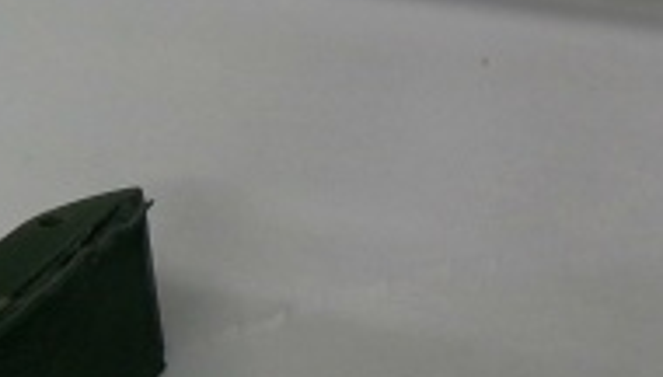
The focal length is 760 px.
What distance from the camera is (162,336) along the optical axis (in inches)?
3.76

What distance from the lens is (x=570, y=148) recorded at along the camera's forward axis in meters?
0.102

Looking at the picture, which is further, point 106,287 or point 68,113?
point 68,113

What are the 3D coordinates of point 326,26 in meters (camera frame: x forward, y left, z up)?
(0.117, 0.000, 0.025)

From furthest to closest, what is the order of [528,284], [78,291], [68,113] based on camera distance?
[68,113] > [528,284] > [78,291]

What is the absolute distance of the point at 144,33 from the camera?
0.121m

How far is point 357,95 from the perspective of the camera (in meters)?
0.110

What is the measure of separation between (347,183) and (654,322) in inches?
1.74

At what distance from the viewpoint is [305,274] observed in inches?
3.93

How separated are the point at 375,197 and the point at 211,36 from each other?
0.038 meters

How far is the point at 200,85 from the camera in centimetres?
11.5

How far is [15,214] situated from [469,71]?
65mm

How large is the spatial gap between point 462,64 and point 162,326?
0.054m

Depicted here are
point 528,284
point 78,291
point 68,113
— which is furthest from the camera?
point 68,113

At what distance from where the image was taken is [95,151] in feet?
0.369

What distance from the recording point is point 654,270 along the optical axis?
0.092 metres

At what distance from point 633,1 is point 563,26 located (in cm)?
1.2

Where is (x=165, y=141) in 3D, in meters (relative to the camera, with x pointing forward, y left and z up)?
(0.112, 0.023, 0.007)

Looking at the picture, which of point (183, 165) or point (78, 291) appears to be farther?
point (183, 165)

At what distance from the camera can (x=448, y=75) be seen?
0.360ft

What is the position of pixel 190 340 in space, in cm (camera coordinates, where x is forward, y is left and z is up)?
(9.8, 1.7, -1.9)

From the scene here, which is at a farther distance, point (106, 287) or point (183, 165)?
point (183, 165)
